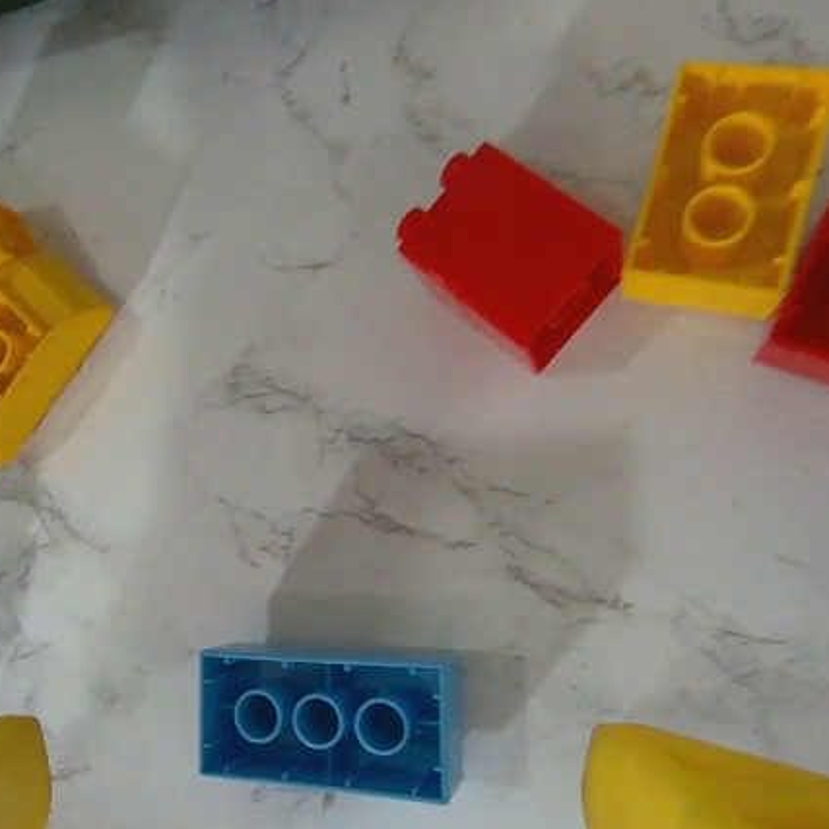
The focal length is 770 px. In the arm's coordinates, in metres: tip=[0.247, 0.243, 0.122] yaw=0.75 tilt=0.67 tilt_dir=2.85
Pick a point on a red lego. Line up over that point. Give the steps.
Red lego: pixel (503, 241)
Going straight down, the gripper lands at: (477, 666)
Error right in the image: about 0.014 m
Error up in the image: about 0.095 m
Image right, in the arm's axes = (cos(yaw), sin(yaw)) = (cos(0.75), sin(0.75)) = (0.732, 0.682)
Image up, in the arm's axes = (-sin(yaw), cos(yaw)) = (-0.682, 0.732)
Move = error right * image right + error up * image up = 0.014 * (0.732, 0.682) + 0.095 * (-0.682, 0.732) = (-0.055, 0.079) m
Goal = tip + move = (0.247, 0.243) + (-0.055, 0.079) = (0.192, 0.322) m
Distance to move = sqrt((-0.055)^2 + 0.079^2) = 0.096 m
Lined up before moving (within 0.02 m)? 0.096 >= 0.02, so no
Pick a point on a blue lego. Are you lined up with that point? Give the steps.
Blue lego: pixel (371, 721)
Going straight down, the gripper lands at: (477, 666)
Error right in the image: about -0.022 m
Error up in the image: about -0.012 m
Image right, in the arm's axes = (cos(yaw), sin(yaw)) = (cos(0.75), sin(0.75)) = (0.732, 0.682)
Image up, in the arm's axes = (-sin(yaw), cos(yaw)) = (-0.682, 0.732)
Move = error right * image right + error up * image up = -0.022 * (0.732, 0.682) + (-0.012) * (-0.682, 0.732) = (-0.008, -0.024) m
Goal = tip + move = (0.247, 0.243) + (-0.008, -0.024) = (0.239, 0.219) m
Distance to move = sqrt((-0.008)^2 + (-0.024)^2) = 0.025 m
Lined up (within 0.02 m)? 0.025 >= 0.02, so no
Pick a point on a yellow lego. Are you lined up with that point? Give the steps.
Yellow lego: pixel (715, 237)
Going straight down, the gripper lands at: (477, 666)
Error right in the image: about 0.057 m
Error up in the image: about 0.095 m
Image right, in the arm's axes = (cos(yaw), sin(yaw)) = (cos(0.75), sin(0.75)) = (0.732, 0.682)
Image up, in the arm's axes = (-sin(yaw), cos(yaw)) = (-0.682, 0.732)
Move = error right * image right + error up * image up = 0.057 * (0.732, 0.682) + 0.095 * (-0.682, 0.732) = (-0.023, 0.108) m
Goal = tip + move = (0.247, 0.243) + (-0.023, 0.108) = (0.224, 0.351) m
Distance to move = sqrt((-0.023)^2 + 0.108^2) = 0.110 m
Lined up (within 0.02 m)? 0.110 >= 0.02, so no
